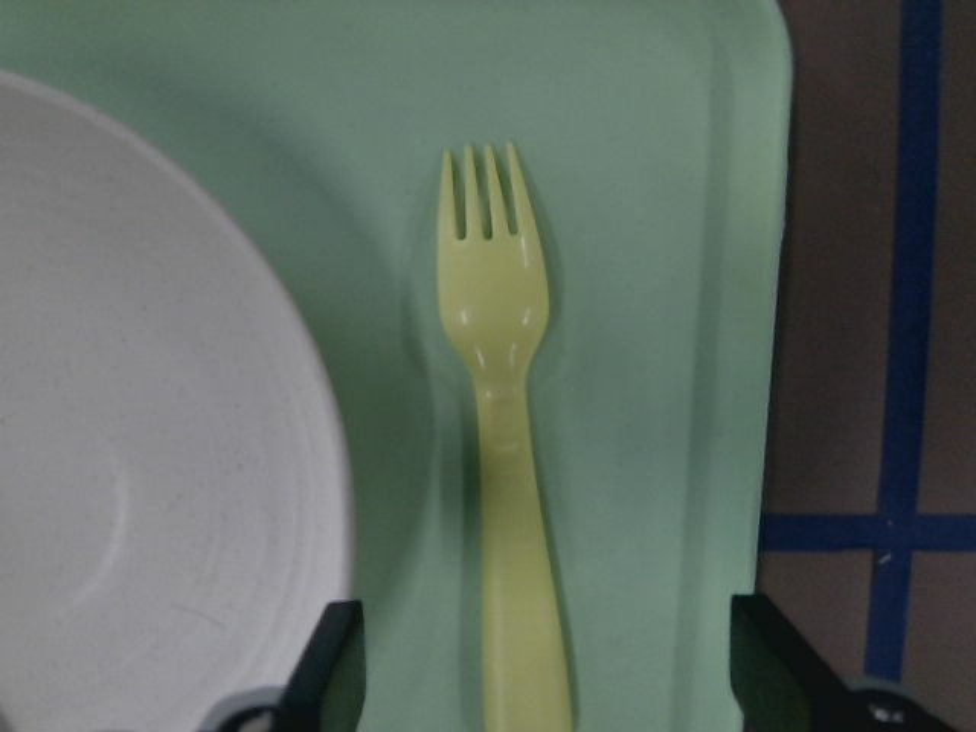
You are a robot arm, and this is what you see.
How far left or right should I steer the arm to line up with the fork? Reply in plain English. Approximately 1 centimetre left.
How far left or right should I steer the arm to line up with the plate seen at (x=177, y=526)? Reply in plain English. Approximately 9 centimetres left.
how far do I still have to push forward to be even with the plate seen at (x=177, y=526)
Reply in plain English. I'd say 2 centimetres.
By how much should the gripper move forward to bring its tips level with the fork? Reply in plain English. 2 centimetres in the pointing direction.
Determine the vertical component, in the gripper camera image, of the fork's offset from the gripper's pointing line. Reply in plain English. Looks like 8 centimetres up.
